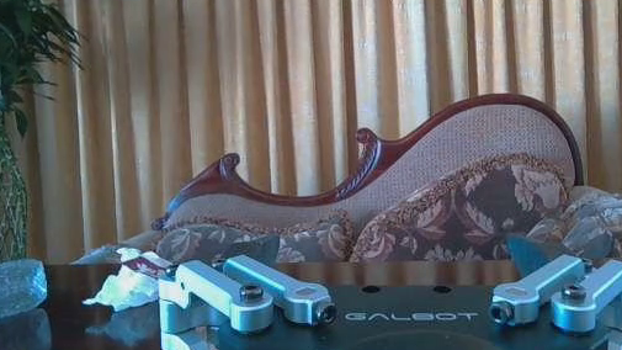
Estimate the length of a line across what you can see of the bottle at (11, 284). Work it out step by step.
True size ~ 6.1 cm
Edges: (6, 263), (18, 313)
Size in pixels = sqrt((18 - 6)**2 + (313 - 263)**2) = 51 px
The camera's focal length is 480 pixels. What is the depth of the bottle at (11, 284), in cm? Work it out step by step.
Distance = focal length * true size / size in pixels = 480 * 6.1 / 51 = 57.4 cm
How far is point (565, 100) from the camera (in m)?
2.335
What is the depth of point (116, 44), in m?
2.556
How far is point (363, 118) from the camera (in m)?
2.412
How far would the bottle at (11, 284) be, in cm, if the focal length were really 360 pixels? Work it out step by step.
Distance = focal length * true size / size in pixels = 360 * 6.1 / 51 = 43.1 cm
